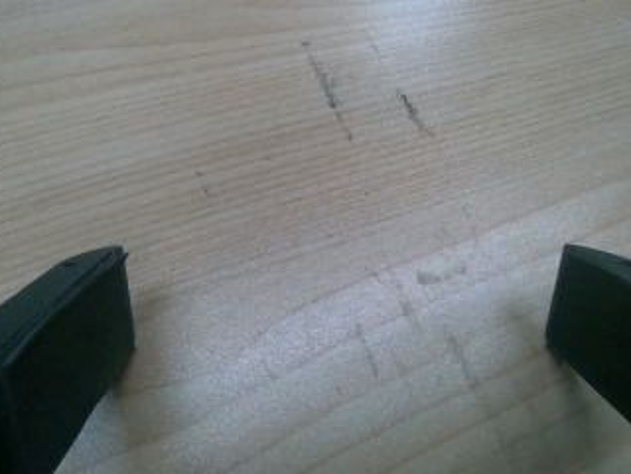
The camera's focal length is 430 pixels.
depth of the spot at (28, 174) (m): 0.112
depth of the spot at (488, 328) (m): 0.100
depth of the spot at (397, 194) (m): 0.114
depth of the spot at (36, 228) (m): 0.106
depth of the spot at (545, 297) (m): 0.103
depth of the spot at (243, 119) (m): 0.123
